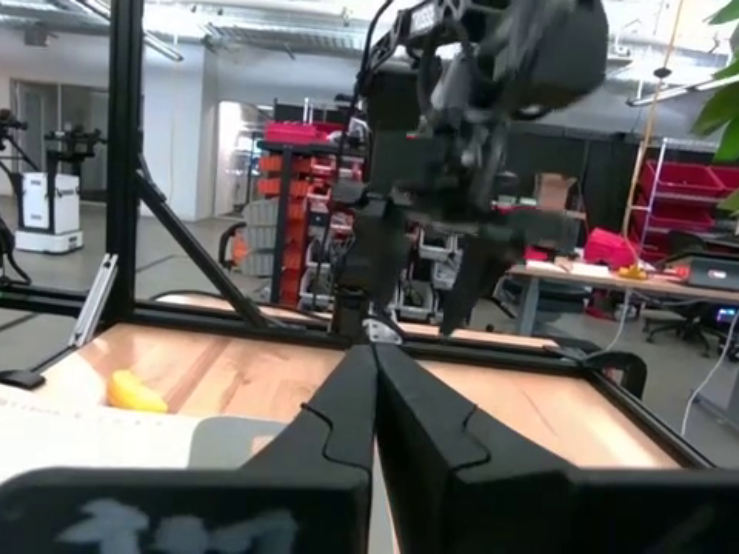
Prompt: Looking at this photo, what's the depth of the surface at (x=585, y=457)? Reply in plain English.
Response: From the lens, the surface at (x=585, y=457) is about 52.1 cm away.

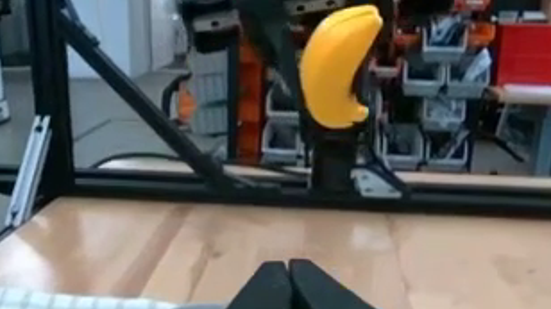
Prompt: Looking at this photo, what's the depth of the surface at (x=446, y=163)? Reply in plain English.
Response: From the lens, the surface at (x=446, y=163) is about 217.5 cm away.

